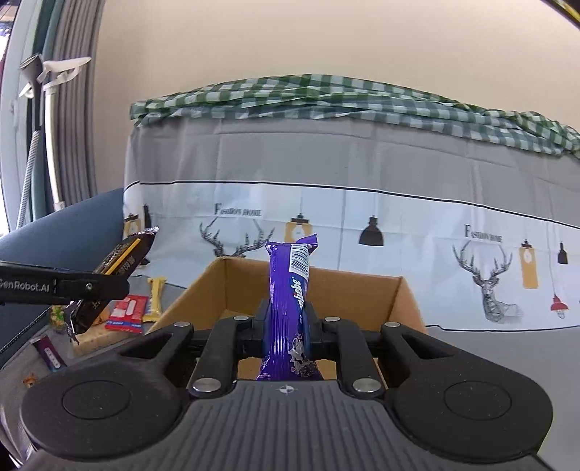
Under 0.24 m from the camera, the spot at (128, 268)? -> yes
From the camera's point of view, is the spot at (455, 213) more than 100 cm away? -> no
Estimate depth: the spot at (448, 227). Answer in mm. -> 552 mm
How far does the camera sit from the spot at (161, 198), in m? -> 0.673 m
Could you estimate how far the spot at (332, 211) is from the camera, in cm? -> 61.0 cm
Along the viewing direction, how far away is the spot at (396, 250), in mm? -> 572 mm
